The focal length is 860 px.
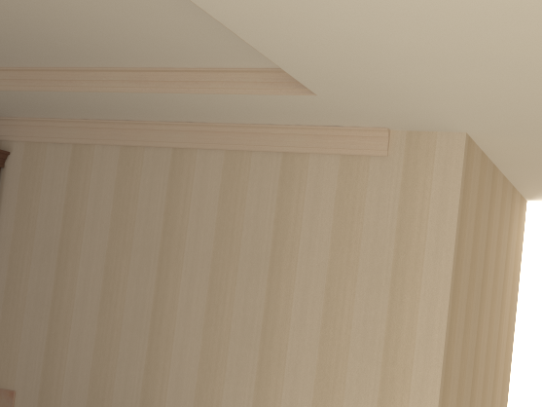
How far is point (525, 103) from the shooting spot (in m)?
3.29

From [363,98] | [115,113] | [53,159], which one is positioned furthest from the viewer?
[53,159]

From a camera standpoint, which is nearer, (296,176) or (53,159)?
(296,176)

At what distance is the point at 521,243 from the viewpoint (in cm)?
547

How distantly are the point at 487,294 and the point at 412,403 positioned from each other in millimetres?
1025

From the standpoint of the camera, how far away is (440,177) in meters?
3.91

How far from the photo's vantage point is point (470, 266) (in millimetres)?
4149

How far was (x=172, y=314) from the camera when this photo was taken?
14.4 ft

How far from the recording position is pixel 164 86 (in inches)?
154

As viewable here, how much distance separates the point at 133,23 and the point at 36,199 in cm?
183

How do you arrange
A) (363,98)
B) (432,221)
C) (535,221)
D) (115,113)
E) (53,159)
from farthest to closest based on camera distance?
(535,221) → (53,159) → (115,113) → (432,221) → (363,98)

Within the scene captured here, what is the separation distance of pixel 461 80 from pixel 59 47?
1729mm

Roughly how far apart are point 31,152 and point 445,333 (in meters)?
2.53

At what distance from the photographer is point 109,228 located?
463 centimetres

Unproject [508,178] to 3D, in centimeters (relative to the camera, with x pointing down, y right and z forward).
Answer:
(-15, 136, 487)

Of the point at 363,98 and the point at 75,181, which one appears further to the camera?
the point at 75,181

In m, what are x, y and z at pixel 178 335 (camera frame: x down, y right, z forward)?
(0.66, -0.46, 4.36)

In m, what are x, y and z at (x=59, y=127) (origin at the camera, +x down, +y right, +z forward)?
(-0.41, -1.14, 4.85)

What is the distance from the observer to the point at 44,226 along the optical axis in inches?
190

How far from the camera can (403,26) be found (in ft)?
8.69

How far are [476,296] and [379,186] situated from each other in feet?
2.70

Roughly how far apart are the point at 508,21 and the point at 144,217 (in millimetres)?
2535

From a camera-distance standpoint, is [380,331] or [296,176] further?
[296,176]
